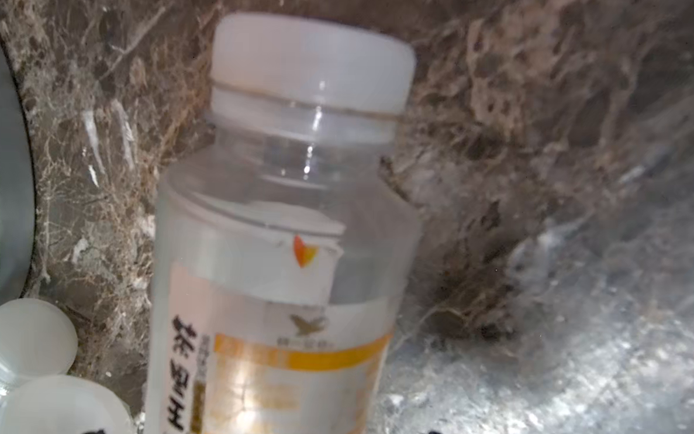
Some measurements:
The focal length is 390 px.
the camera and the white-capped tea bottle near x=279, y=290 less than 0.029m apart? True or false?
false
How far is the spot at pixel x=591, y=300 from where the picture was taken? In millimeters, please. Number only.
108
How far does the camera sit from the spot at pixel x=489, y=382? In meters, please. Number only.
0.118
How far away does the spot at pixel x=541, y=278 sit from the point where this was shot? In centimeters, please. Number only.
10.9
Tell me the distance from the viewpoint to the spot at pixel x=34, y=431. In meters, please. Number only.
0.114
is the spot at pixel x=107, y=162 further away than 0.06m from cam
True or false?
true
